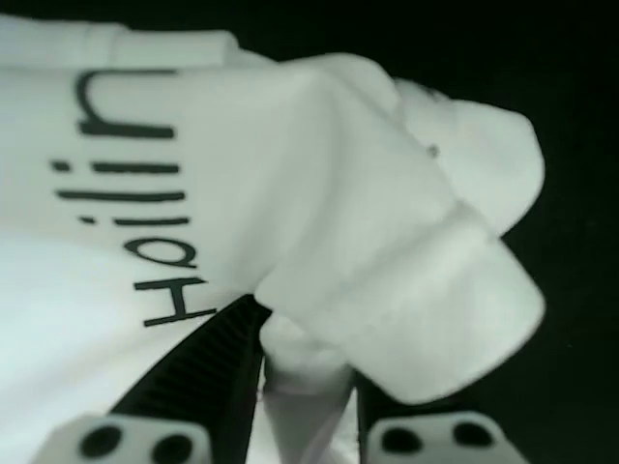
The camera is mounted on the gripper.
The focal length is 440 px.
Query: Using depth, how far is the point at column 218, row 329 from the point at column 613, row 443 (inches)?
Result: About 8 in apart.
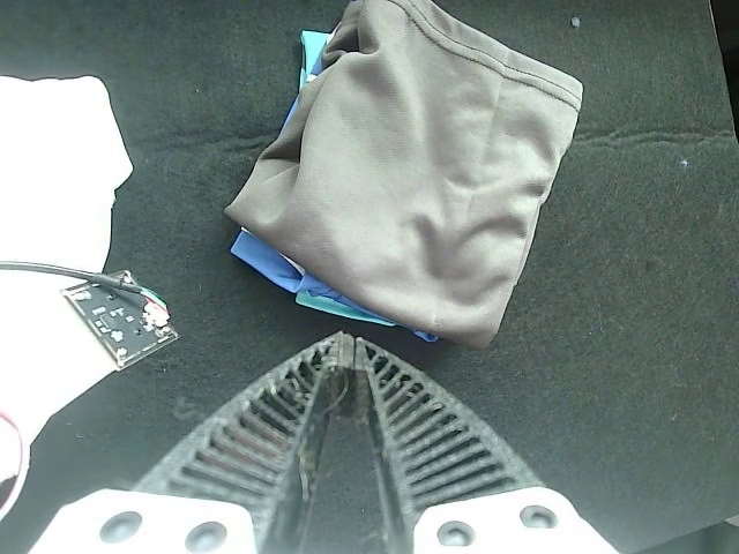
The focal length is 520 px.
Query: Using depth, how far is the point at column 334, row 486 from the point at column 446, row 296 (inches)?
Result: About 5 in apart.
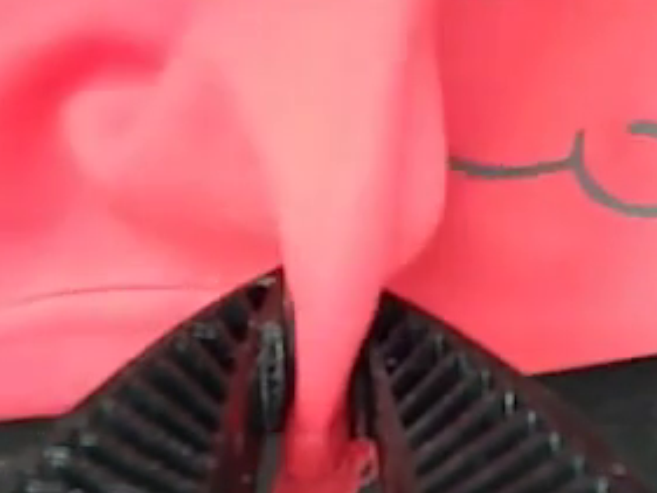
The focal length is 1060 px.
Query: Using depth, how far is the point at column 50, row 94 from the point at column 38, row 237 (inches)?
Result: About 1 in apart.
